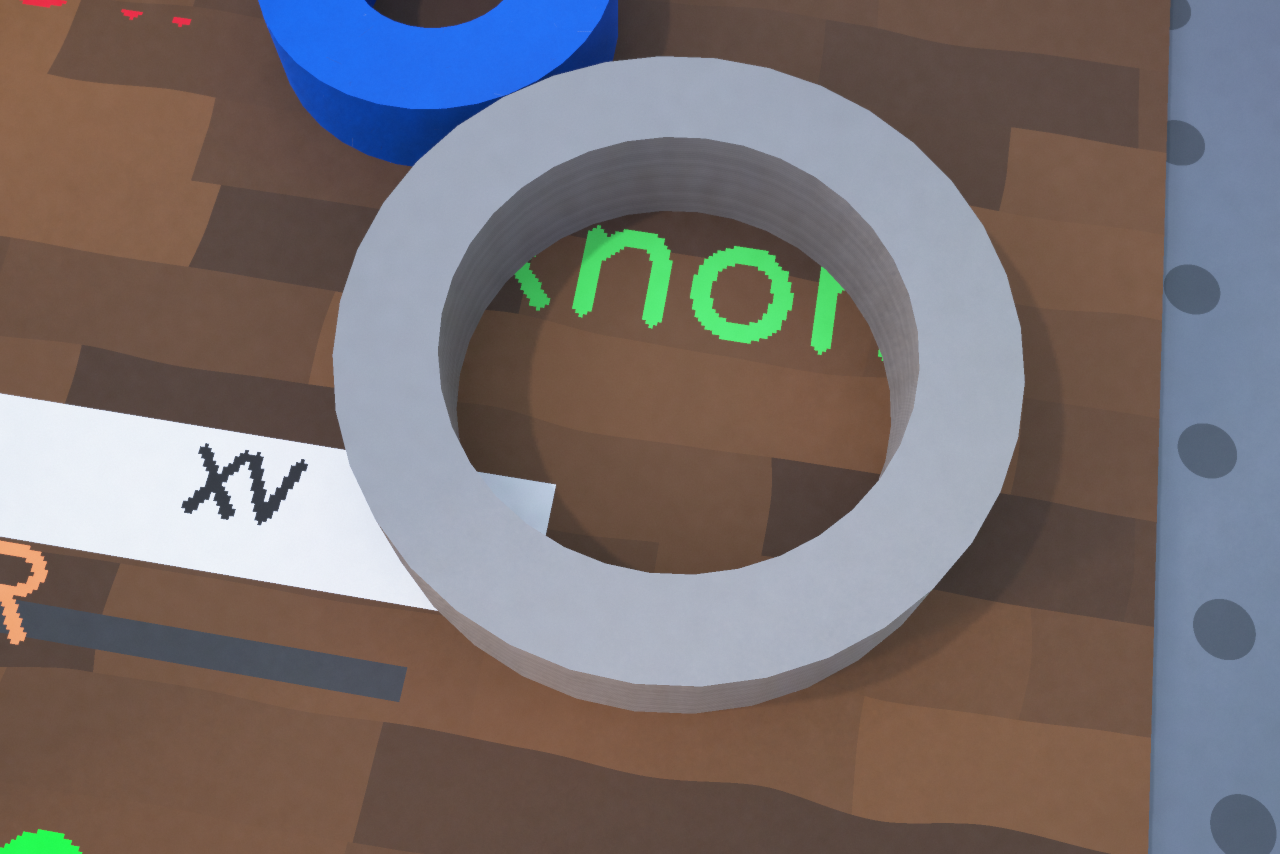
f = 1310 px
camera to the surface at 807,27 distance pls
Report lengths in centimetres.
25.8 cm
For this image, determine the depth of the surface at 513,91. Report lengths in centimetres.
23.0 cm
Estimate the distance between the camera and the surface at 522,853. Report lengths in centimetres.
20.1 cm
